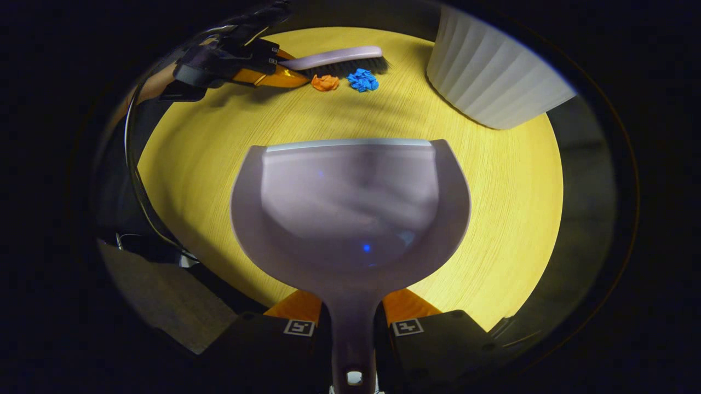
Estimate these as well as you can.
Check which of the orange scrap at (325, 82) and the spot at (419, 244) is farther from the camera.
orange scrap at (325, 82)

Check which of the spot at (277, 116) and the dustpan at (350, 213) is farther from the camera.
spot at (277, 116)

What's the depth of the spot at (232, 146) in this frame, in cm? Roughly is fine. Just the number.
20

